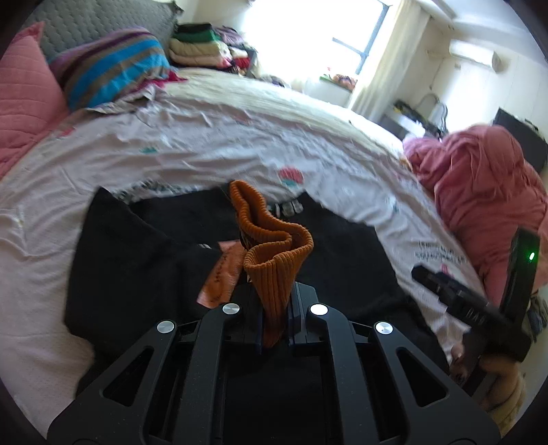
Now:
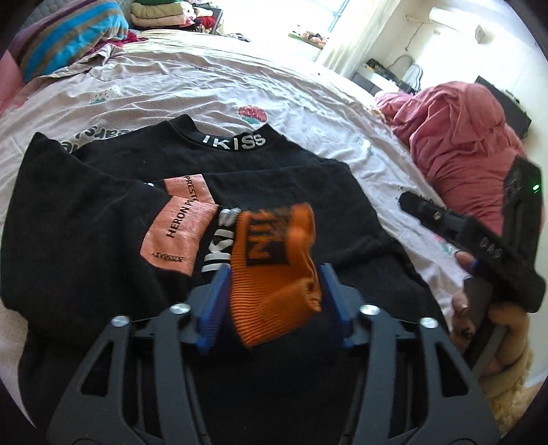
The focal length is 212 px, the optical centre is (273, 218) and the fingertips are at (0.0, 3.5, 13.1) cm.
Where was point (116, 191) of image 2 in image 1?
[179, 252]
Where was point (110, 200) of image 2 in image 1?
[174, 258]
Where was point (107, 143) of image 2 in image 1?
[164, 201]
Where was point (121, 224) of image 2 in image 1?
[182, 275]
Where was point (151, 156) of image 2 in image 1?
[206, 219]
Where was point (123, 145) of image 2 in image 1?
[179, 206]
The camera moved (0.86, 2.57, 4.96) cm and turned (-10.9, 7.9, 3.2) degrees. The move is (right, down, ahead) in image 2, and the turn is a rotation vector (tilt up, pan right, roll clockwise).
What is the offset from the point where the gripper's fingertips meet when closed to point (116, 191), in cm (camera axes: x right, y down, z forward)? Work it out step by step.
Same point in image 1: (179, 252)
Lens distortion: too large to triangulate
Estimated depth ≈ 13.6 cm
Right of the camera ≈ -12.8 cm
Down from the camera ≈ -2.2 cm
Offset = (right, down, depth) − fingertips = (-12.8, -2.2, 13.6) − (0.0, 3.5, 13.1) = (-12.8, -5.7, 0.5) cm
Between the fingers? no
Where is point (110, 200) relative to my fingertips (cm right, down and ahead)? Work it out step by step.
Same point in image 1: (174, 258)
Lens distortion: too large to triangulate
Estimated depth ≈ 12.9 cm
Right of the camera ≈ -12.9 cm
Down from the camera ≈ -1.4 cm
Offset = (right, down, depth) − fingertips = (-12.9, -1.4, 12.9) − (0.0, 3.5, 13.1) = (-12.9, -4.9, -0.2) cm
Between the fingers? no
